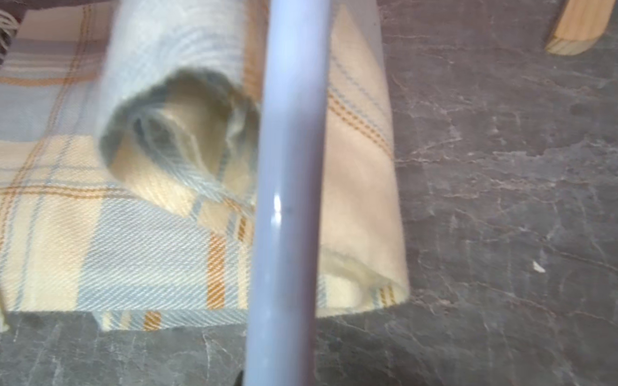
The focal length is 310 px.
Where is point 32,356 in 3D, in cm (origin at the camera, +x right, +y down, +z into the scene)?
(-15.5, 8.5, 15.2)

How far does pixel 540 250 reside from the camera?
0.197 meters

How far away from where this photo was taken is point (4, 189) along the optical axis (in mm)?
173

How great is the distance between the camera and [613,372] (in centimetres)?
16.7

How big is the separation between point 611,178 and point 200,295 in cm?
25.8

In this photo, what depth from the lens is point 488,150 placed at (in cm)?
23.1

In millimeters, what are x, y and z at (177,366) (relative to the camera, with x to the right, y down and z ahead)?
(-70, 86, 155)

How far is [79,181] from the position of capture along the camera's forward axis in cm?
17.6

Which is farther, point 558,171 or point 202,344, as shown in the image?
point 558,171

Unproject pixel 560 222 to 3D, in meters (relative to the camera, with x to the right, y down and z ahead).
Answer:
(0.145, 0.017, 0.206)

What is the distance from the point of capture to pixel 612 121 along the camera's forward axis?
246mm

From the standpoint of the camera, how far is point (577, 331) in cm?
17.6

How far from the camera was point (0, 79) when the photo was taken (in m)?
0.238

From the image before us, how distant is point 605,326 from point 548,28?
22.7cm

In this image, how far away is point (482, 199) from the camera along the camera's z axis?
21.2 cm

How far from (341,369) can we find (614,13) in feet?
1.152

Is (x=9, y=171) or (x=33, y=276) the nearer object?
(x=33, y=276)

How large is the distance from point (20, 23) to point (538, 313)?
0.491 metres

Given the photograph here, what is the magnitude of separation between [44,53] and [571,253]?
0.414 metres

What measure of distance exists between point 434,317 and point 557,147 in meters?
0.144

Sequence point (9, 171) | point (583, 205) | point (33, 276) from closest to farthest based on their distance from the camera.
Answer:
point (33, 276), point (9, 171), point (583, 205)

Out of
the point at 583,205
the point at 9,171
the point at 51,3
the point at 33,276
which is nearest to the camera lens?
the point at 33,276
